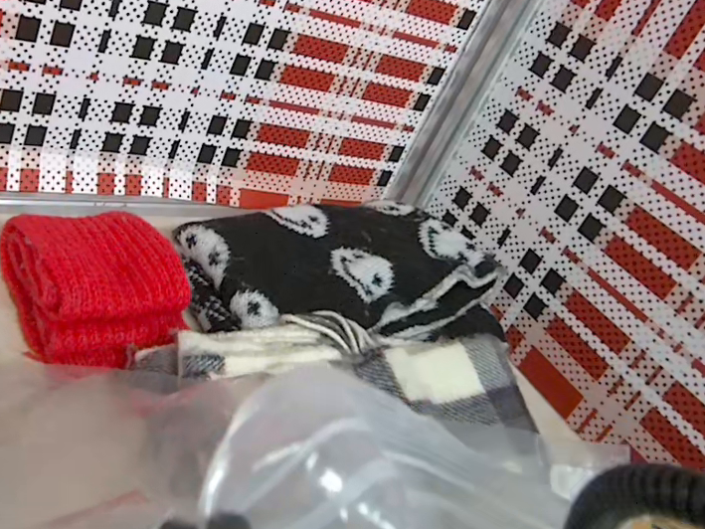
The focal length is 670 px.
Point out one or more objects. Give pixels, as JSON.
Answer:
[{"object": "vacuum bag", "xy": [330, 472]}]

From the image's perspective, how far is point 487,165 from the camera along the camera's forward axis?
0.84m

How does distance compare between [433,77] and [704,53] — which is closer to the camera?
[704,53]

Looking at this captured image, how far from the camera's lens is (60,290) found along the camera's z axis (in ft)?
1.41

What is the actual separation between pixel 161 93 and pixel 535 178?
42.2 centimetres

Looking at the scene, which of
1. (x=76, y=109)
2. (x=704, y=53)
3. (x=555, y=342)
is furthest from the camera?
(x=555, y=342)

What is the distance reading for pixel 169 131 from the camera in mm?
661

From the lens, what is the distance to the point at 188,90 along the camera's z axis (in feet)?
2.11

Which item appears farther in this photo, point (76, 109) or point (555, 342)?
point (555, 342)

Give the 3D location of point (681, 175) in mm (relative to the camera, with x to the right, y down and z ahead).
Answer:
(291, -83, 703)

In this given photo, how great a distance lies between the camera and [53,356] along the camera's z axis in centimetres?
43.6

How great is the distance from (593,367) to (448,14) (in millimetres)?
378

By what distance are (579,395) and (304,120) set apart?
0.39 metres

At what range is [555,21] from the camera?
773mm

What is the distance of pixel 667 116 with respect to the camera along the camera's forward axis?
0.71 metres

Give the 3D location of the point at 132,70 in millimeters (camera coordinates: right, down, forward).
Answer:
(-207, -172, 591)

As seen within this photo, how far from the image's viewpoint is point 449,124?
33.64 inches

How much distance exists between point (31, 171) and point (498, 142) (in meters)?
0.53
